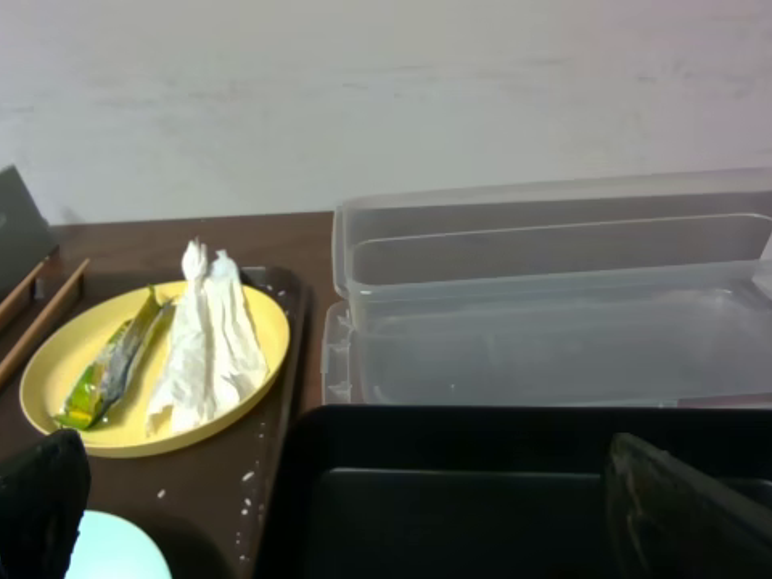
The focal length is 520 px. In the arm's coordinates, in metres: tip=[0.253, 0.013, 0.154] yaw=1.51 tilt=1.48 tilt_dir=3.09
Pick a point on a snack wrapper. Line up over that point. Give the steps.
Snack wrapper: pixel (116, 369)
Spot straight below the gripper: below the picture
Error right in the picture ≈ -0.170 m
Error up in the picture ≈ 0.219 m
Picture right, in the arm's axes = (cos(yaw), sin(yaw)) = (cos(1.51), sin(1.51)) = (0.061, 0.998)
Picture up, in the arm's axes = (-sin(yaw), cos(yaw)) = (-0.998, 0.061)
Move = error right × picture right + error up × picture up = -0.170 × (0.061, 0.998) + 0.219 × (-0.998, 0.061) = (-0.229, -0.156) m
New position = tip + move = (0.253, 0.013) + (-0.229, -0.156) = (0.024, -0.143) m
Distance to move = √((-0.229)² + (-0.156)²) = 0.277 m
Lined up before moving (within 0.02 m)? 0.277 ≥ 0.02, so no
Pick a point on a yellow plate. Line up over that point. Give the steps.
Yellow plate: pixel (86, 336)
Spot straight below the gripper: below the picture
Error right in the picture ≈ -0.213 m
Error up in the picture ≈ 0.266 m
Picture right, in the arm's axes = (cos(yaw), sin(yaw)) = (cos(1.51), sin(1.51)) = (0.061, 0.998)
Picture up, in the arm's axes = (-sin(yaw), cos(yaw)) = (-0.998, 0.061)
Move = error right × picture right + error up × picture up = -0.213 × (0.061, 0.998) + 0.266 × (-0.998, 0.061) = (-0.278, -0.196) m
New position = tip + move = (0.253, 0.013) + (-0.278, -0.196) = (-0.025, -0.183) m
Distance to move = √((-0.278)² + (-0.196)²) = 0.340 m
Lined up before moving (within 0.02 m)? 0.340 ≥ 0.02, so no
